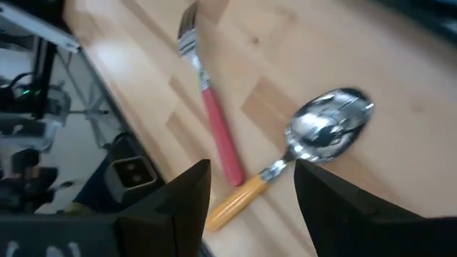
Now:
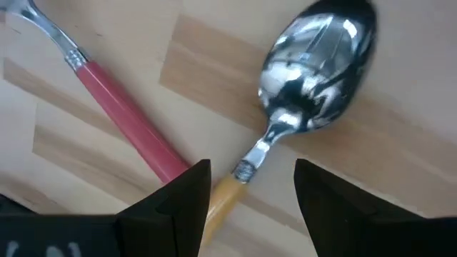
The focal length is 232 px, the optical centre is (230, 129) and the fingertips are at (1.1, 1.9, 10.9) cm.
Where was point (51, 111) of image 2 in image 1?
[183, 107]
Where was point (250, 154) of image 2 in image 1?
[273, 166]
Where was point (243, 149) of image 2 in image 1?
[270, 161]
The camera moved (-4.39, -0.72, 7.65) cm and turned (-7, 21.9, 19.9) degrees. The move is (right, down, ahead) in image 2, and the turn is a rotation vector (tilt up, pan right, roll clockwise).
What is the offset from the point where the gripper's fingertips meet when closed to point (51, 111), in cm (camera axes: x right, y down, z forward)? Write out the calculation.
Same point in image 1: (183, 107)
Lens distortion: small
Corrected for the turn = (183, 107) rotated by (7, -21.9, -19.9) degrees = (66, 110)
Parallax in x = 66 - 51 = 15 px
Pixels from centre = 66 - 230 = -164 px
Depth = (focal length * move right - pixels from centre * move ahead) / parallax = (232 * (-4.39) - (-164) * 7.65) / 15 = (-1018.48 - (-1254.6)) / 15 = 236.12 / 15 = 15.7 cm
Right of the camera ≈ -12.3 cm
Down from the camera ≈ -1.2 cm
From the fingertips = (right, down, depth) - fingertips = (-12.3, -1.2, 15.7) - (1.1, 1.9, 10.9) = (-13.4, -3.1, 4.8) cm
Would the fingertips close on that exact spot? no
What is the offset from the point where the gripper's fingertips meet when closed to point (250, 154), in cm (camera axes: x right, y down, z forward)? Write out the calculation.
Same point in image 1: (273, 166)
Lens distortion: small
Corrected for the turn = (273, 166) rotated by (7, -21.9, -19.9) degrees = (190, 136)
Parallax in x = 190 - 250 = -60 px
Pixels from centre = 190 - 230 = -40 px
Depth = (focal length * move right - pixels from centre * move ahead) / parallax = (232 * (-4.39) - (-40) * 7.65) / (-60) = (-1018.48 - (-306)) / (-60) = -712.48 / (-60) = 11.9 cm
Right of the camera = (x - centre x) * depth / focal length = (250 - 230) * 11.9 / 232 = 1.0 cm
Down from the camera = (y - centre y) * depth / focal length = (154 - 129) * 11.9 / 232 = 1.3 cm
From the fingertips = (right, down, depth) - fingertips = (1.0, 1.3, 11.9) - (1.1, 1.9, 10.9) = (-0.1, -0.6, 1.0) cm
Would the fingertips close on that exact spot? maybe
